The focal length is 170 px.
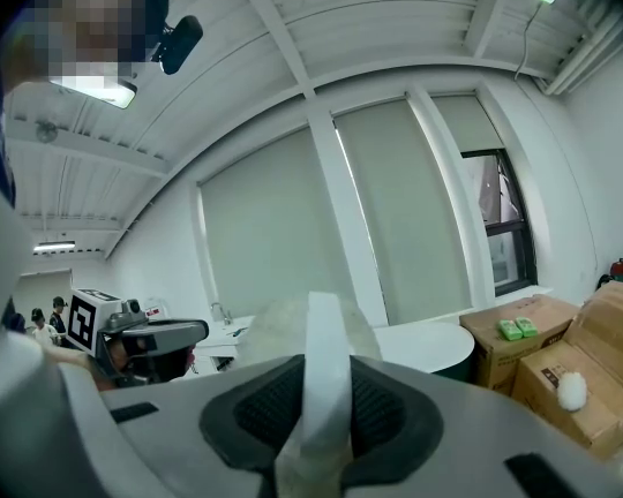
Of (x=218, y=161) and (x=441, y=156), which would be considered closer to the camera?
(x=441, y=156)

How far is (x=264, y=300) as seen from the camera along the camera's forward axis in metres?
1.620

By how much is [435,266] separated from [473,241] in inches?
14.18

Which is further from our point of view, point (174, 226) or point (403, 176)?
point (174, 226)

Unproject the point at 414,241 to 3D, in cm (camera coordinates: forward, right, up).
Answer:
(126.6, 82.8, 7.2)

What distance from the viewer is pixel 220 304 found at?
1.743m

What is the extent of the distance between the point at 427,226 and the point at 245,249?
1.667m

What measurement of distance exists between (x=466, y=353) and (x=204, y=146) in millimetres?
2663

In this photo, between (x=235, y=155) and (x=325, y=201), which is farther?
(x=235, y=155)

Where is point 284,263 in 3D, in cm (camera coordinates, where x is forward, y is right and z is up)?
(156.3, -24.5, -12.8)

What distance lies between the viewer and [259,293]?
5.384ft

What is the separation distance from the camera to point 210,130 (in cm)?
150.7

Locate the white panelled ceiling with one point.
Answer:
(338, 24)

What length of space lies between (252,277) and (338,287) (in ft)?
2.794

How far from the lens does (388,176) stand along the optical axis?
1.334 metres

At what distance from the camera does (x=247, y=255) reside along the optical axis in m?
1.688

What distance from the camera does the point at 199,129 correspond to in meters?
1.486

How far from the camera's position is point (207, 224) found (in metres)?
1.881
